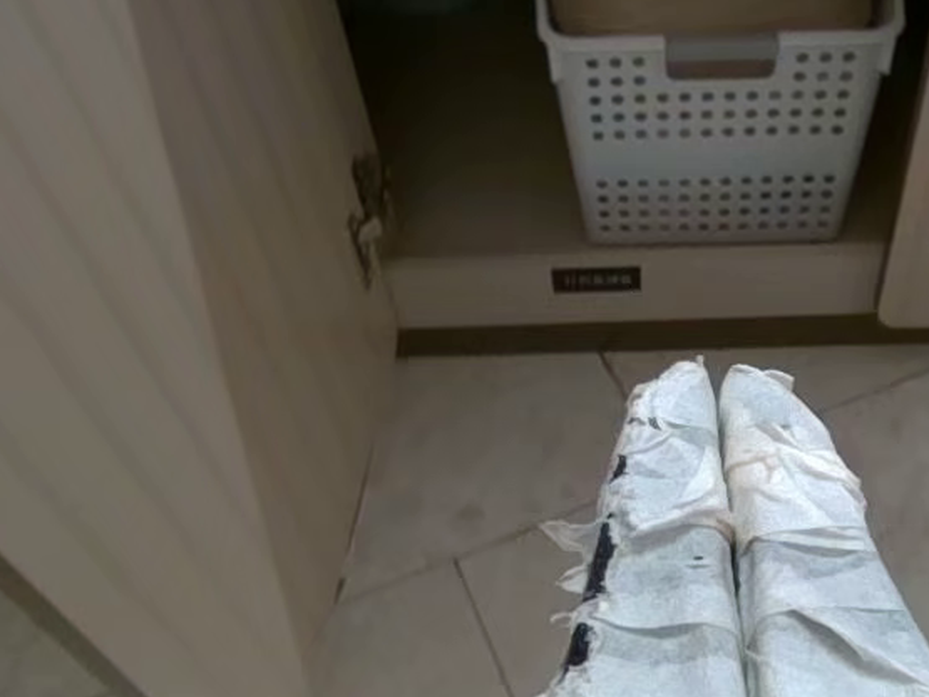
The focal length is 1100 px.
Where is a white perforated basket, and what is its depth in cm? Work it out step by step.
Pixel: (715, 124)
Edges: (567, 129), (889, 66)
Apparent span = sqrt((889 - 567)**2 + (129 - 66)**2) = 328 px
Actual span ~ 23.7 cm
Depth = focal length * actual span / apparent span = 1100 * 23.7 / 328 = 79.5 cm
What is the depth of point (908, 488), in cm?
86.0
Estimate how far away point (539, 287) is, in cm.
88.0
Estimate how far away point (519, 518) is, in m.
0.86
